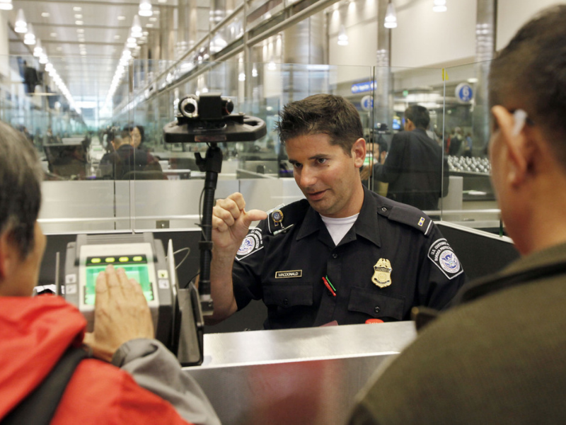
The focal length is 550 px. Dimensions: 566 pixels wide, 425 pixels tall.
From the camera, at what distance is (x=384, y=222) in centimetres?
181

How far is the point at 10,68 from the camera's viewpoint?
407cm

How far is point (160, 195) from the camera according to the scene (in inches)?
174

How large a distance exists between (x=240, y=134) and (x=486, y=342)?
692 millimetres

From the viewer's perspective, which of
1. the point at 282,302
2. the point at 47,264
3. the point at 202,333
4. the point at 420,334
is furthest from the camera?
the point at 47,264

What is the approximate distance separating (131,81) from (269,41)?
6.45m

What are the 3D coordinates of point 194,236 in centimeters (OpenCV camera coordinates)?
(-63, 17, 390)

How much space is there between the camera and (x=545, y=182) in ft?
1.86

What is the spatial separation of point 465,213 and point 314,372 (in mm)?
4098

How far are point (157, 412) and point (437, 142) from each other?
4.62 meters

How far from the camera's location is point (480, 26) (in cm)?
697

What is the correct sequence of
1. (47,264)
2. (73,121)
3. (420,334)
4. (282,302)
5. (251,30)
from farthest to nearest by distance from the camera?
(251,30) → (73,121) → (47,264) → (282,302) → (420,334)

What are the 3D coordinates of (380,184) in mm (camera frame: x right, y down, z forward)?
(866, -247, 4883)

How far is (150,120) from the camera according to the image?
4.39m

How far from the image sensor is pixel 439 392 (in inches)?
17.5

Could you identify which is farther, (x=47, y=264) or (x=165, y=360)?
(x=47, y=264)

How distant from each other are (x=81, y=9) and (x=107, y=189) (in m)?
9.23

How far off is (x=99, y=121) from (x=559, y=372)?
4362mm

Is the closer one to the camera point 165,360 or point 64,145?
point 165,360

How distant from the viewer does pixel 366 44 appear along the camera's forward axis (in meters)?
10.5

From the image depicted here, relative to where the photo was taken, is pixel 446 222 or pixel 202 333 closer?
pixel 202 333

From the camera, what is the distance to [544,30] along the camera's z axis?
0.57 meters

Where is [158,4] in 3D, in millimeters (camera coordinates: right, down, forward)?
(-2701, -4491, 11953)
